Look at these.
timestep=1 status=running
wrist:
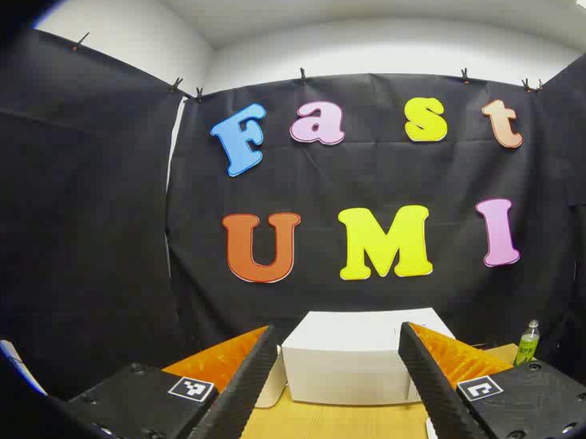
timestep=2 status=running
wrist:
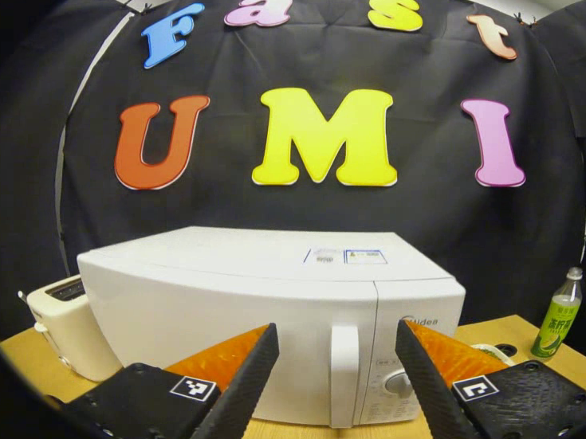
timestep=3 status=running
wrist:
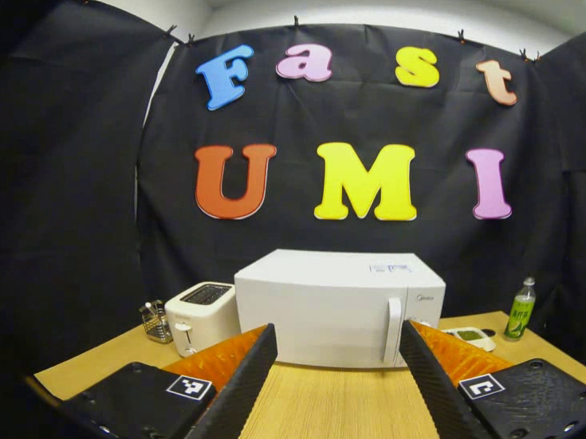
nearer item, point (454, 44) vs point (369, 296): point (369, 296)
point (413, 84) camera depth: 76.2 cm
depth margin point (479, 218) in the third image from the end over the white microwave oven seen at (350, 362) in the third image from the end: 28.8 cm
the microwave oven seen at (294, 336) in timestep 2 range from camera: 17.7 cm
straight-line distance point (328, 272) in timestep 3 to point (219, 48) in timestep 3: 113.6 cm
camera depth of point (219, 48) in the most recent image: 87.5 cm
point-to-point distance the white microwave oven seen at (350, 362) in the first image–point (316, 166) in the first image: 76.3 cm
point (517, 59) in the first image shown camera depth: 90.9 cm
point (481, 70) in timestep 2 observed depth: 47.9 cm
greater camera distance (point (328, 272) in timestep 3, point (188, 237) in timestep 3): point (188, 237) in timestep 3
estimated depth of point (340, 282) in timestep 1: 87.7 cm
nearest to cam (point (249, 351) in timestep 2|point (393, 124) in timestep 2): point (249, 351) in timestep 2
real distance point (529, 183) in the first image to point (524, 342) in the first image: 72.2 cm
